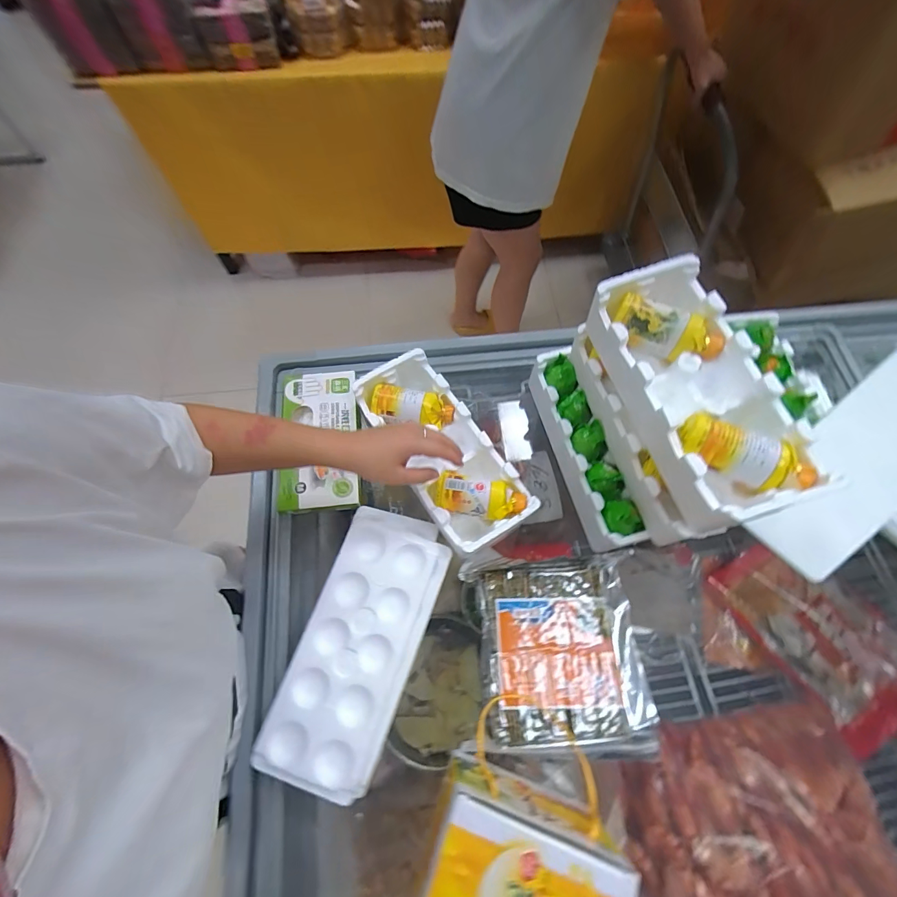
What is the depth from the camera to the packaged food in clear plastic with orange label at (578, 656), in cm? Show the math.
Edges: (587, 557), (588, 754)
True size parallel to the image plane: about 24.3 cm
Size in pixels = sqrt((588 - 587)^2 + (754 - 557)^2) = 197 px
Focal length: about 400 px
Depth = focal length * true size / size in pixels = 400 * 24.3 / 197 = 49.3 cm
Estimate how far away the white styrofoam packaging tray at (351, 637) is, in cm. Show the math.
Edges: (414, 518), (301, 789)
True size parallel to the image plane: about 35.7 cm
Size in pixels = sqrt((414 - 301)^2 + (789 - 518)^2) = 294 px
Depth = focal length * true size / size in pixels = 400 * 35.7 / 294 = 48.6 cm
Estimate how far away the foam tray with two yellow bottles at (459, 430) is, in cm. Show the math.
Edges: (378, 367), (504, 536)
True size parallel to the image plane: about 30.0 cm
Size in pixels = sqrt((504 - 378)^2 + (536 - 367)^2) = 211 px
Depth = focal length * true size / size in pixels = 400 * 30.0 / 211 = 56.9 cm
